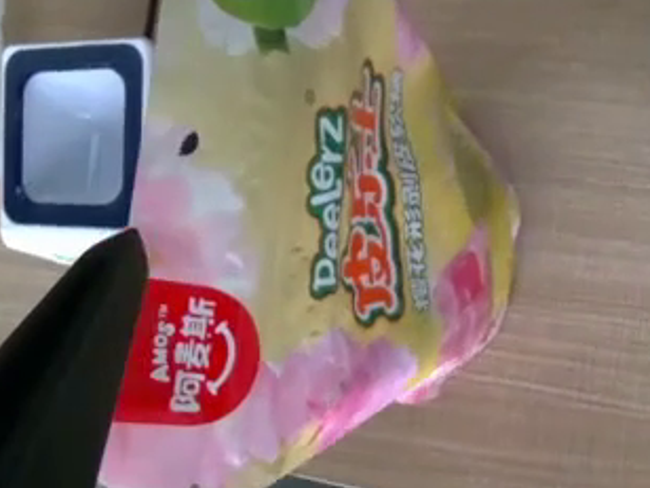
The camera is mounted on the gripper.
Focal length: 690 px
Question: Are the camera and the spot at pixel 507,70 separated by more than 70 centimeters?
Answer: no

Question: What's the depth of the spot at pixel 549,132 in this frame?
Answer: The camera is 32.5 centimeters from the spot at pixel 549,132.

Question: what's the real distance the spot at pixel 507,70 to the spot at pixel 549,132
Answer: Somewhere around 3.7 centimeters.

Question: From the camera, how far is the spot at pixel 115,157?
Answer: Somewhere near 33.7 centimeters.

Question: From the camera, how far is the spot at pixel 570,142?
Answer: Its depth is about 32.1 centimeters.

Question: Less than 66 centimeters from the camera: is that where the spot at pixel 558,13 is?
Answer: yes

